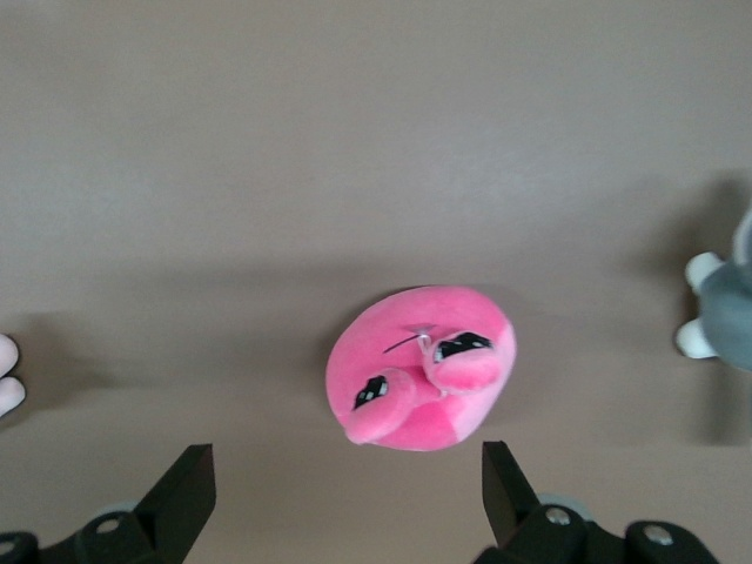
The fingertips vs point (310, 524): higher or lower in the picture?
The fingertips are higher in the picture.
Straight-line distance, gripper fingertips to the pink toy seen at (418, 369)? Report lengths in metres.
0.204 m, roughly.
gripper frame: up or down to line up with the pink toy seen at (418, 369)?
Move the gripper down.
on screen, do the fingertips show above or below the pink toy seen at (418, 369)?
The fingertips appear below the pink toy seen at (418, 369) in the image.
